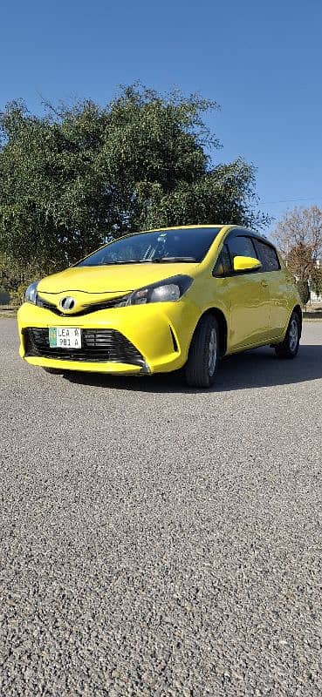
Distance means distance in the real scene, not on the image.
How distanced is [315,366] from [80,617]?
18.4 feet

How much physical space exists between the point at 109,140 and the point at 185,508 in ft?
55.8

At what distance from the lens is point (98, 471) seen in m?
2.80

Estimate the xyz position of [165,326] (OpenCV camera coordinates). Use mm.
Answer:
(34, -171, 4551)

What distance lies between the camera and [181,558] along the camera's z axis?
1945 mm

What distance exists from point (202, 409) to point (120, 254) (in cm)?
230

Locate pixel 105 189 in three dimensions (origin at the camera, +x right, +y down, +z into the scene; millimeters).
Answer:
(-1772, -5054, 18766)

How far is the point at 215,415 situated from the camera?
13.3ft

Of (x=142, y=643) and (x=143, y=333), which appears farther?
(x=143, y=333)

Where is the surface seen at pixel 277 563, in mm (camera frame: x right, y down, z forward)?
(378, 701, 1926)

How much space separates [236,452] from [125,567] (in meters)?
1.41

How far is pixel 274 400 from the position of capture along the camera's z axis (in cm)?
465

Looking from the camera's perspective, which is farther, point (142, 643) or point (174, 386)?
point (174, 386)

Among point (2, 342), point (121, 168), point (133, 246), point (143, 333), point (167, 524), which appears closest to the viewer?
point (167, 524)

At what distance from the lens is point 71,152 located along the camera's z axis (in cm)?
1894

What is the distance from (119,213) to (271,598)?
18.5 meters

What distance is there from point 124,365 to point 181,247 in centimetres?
154

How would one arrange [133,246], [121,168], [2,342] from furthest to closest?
1. [121,168]
2. [2,342]
3. [133,246]

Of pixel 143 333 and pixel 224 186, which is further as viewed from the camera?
pixel 224 186

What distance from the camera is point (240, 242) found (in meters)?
6.10

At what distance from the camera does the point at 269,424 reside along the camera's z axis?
3822mm

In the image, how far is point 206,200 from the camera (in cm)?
1803

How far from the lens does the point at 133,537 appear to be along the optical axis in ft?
6.88
